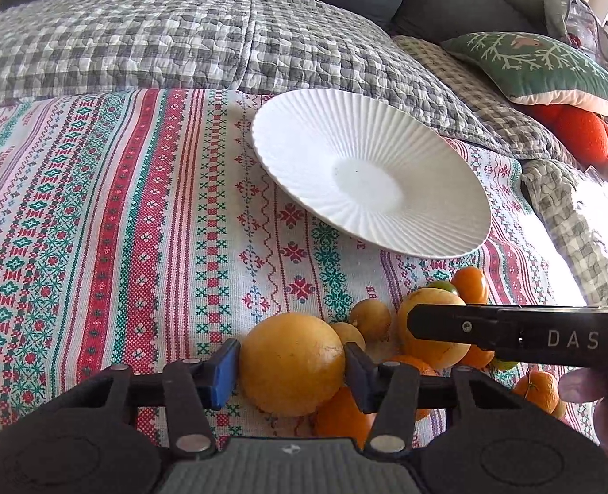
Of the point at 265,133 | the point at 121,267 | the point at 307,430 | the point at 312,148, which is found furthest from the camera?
the point at 312,148

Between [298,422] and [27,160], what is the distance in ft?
0.959

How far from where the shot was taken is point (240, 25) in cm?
32.5

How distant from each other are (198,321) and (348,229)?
99 mm

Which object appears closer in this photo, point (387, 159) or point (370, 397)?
point (370, 397)

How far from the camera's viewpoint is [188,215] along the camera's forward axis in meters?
0.208

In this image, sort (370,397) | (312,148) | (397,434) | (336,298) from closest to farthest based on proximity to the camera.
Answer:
(397,434) → (370,397) → (336,298) → (312,148)

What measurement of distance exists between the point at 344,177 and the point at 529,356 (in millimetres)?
217

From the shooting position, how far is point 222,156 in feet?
0.814

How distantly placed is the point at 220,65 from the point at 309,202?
0.222m

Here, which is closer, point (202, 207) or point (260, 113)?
point (202, 207)

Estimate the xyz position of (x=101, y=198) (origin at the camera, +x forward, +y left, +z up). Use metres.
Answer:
(0.196, 0.140, 0.036)

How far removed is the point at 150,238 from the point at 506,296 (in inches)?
11.28

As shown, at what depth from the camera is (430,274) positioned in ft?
0.790

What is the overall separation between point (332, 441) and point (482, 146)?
44.0 centimetres

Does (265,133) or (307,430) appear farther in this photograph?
(265,133)

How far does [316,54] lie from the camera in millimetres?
347

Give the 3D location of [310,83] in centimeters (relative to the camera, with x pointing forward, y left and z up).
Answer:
(34.2, -0.9, 18.6)

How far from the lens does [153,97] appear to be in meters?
0.274

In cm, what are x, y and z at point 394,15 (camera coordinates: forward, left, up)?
(69.1, -24.2, 61.5)

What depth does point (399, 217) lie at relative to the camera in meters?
0.259

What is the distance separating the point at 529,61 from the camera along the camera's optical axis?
42.7cm

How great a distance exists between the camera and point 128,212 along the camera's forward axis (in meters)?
0.193
